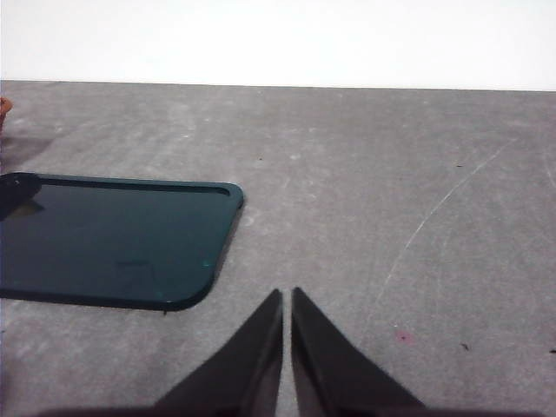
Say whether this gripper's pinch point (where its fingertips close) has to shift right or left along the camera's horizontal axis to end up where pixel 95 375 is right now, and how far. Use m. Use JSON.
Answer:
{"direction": "left", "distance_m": 0.111}

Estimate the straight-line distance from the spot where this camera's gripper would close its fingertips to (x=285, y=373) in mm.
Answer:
125

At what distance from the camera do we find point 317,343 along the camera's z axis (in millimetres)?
87

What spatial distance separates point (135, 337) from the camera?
0.252 m

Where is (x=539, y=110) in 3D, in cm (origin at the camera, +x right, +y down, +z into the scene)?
(37.8, -14.4, 58.3)

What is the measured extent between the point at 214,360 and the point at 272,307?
0.029 meters

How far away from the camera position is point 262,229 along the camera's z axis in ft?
1.132

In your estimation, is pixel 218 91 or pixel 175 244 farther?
pixel 218 91

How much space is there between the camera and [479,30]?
23.87 inches

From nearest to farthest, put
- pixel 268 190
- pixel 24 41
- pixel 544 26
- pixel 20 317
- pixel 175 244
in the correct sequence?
pixel 20 317, pixel 175 244, pixel 268 190, pixel 544 26, pixel 24 41

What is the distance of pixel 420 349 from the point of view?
0.794 feet

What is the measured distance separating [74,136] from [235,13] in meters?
0.316

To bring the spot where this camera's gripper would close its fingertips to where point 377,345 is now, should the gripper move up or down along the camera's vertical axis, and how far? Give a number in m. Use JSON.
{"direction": "down", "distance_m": 0.056}

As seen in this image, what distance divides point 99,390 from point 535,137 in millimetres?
543

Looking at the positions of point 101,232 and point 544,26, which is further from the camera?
point 544,26

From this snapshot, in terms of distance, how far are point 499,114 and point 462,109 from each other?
0.051 metres

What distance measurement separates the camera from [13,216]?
36.0 centimetres

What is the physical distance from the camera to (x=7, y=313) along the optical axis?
269 millimetres

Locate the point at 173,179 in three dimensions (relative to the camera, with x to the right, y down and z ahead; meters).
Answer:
(-0.120, -0.030, 0.420)

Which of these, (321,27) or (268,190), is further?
(321,27)

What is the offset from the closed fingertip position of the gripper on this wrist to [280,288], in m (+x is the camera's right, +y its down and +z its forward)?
(-0.004, 0.030, 0.163)

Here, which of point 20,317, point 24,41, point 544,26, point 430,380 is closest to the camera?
point 430,380

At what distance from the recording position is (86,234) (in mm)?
336

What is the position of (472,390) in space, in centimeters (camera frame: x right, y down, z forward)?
(10.4, 10.2, 21.9)

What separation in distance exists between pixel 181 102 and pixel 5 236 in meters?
0.356

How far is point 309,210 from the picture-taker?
14.54 inches

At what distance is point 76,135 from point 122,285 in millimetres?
325
